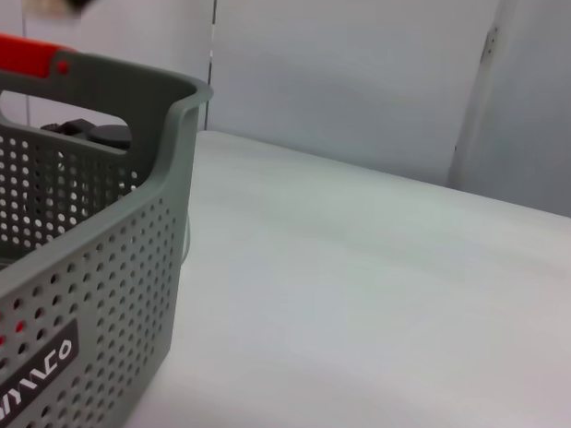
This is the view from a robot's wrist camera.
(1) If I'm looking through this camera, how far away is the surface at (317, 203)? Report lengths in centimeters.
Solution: 70.9 cm
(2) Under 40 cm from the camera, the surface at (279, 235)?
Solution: no
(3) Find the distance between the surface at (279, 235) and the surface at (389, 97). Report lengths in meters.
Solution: 0.347 m
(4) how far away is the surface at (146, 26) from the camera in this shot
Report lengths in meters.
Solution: 0.695 m
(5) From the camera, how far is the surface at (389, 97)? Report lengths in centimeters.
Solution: 84.5 cm
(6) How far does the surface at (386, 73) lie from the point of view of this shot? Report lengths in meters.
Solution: 0.834 m
